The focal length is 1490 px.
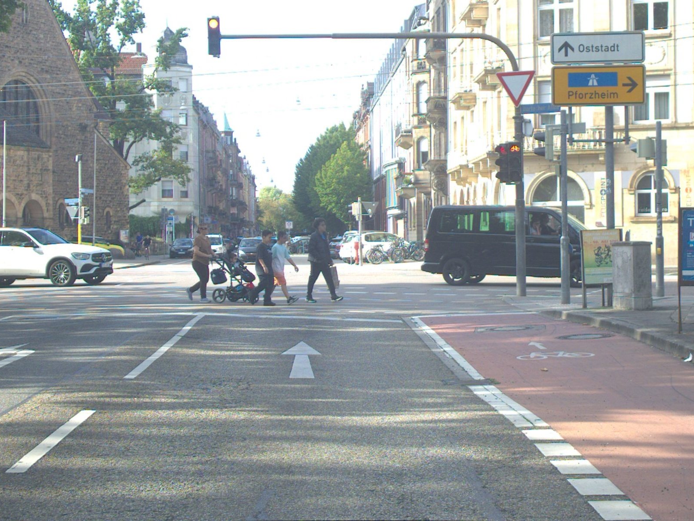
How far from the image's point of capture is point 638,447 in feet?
33.1

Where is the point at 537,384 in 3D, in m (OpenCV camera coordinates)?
(1.85, 1.19, 14.45)

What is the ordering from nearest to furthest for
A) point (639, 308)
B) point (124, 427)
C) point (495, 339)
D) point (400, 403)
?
point (124, 427) → point (400, 403) → point (495, 339) → point (639, 308)

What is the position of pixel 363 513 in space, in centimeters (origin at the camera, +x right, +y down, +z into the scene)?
(9, 133, 787)

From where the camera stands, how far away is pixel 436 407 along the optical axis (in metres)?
12.5

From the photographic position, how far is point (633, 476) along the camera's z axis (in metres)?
9.06

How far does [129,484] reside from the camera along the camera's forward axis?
28.7ft

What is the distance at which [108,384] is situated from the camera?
553 inches

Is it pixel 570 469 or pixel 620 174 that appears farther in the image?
pixel 620 174

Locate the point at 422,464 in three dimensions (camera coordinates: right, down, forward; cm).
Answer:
(48, 129, 945)

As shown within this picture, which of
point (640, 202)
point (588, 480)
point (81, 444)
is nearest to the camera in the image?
point (588, 480)

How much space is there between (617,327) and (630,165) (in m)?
41.0

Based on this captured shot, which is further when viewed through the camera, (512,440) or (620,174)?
(620,174)

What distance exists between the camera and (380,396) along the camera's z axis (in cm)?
1343

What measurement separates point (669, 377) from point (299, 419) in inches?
184

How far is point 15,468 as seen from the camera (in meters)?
9.37

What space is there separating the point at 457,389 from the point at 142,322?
9567 millimetres

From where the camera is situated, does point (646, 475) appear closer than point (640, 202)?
Yes

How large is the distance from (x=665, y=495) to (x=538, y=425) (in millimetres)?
2934

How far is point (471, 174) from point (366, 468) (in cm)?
6608

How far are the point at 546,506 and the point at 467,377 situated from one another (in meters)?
7.26

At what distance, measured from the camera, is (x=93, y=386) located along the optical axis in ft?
45.7

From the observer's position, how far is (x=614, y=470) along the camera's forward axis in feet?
30.2
